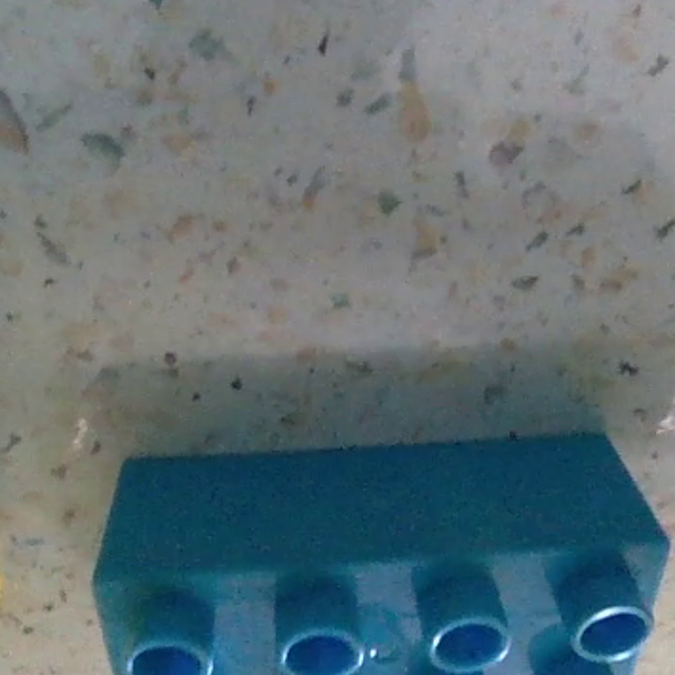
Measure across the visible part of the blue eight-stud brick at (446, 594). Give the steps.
True span: about 6.4 cm
Edge pixels: (99, 611), (661, 584)
Apparent span = sqrt((661 - 99)^2 + (611 - 584)^2) = 563 px
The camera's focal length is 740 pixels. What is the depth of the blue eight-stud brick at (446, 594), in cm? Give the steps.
Distance = focal length * true span / apparent span = 740 * 6.4 / 563 = 8.4 cm
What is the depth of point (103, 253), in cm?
8.0
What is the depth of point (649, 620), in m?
0.081
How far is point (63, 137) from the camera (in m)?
0.074
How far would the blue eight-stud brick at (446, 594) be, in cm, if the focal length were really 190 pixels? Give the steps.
Distance = focal length * true span / apparent span = 190 * 6.4 / 563 = 2.2 cm
